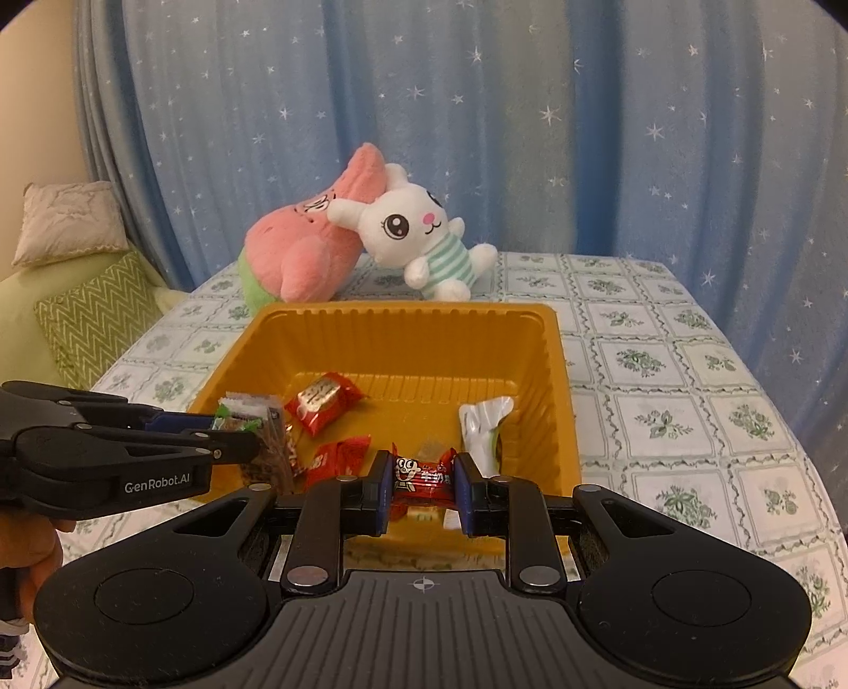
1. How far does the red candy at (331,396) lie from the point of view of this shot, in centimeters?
I'd say 31.6cm.
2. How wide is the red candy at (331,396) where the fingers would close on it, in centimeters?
About 3.6cm.
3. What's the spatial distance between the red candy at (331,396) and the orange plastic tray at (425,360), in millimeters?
Looks like 92mm.
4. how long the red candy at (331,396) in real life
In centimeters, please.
Maybe 5.4cm.
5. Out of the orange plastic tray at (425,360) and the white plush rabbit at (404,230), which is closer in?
It's the orange plastic tray.
